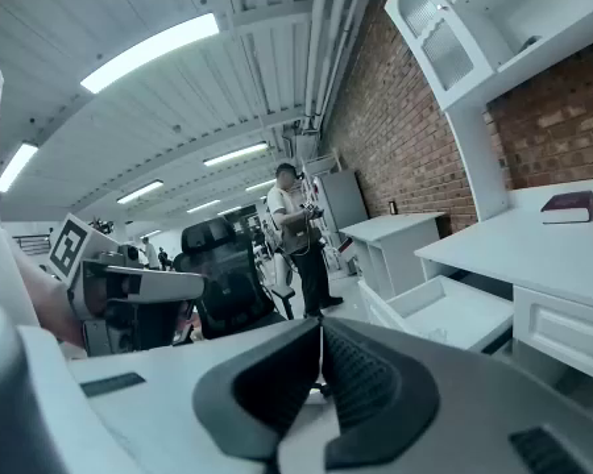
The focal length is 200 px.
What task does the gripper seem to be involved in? It seems to be working around white desk furniture, perhaps opening or closing a drawer.
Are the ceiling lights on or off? The ceiling lights are on.
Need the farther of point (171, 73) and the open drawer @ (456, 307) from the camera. point (171, 73)
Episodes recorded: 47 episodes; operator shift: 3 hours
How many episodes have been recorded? 47 episodes
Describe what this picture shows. A wide-angle view past a dark two-fingered gripper shows a room with white furniture, a brick wall, a black office chair and a person standing in the background.
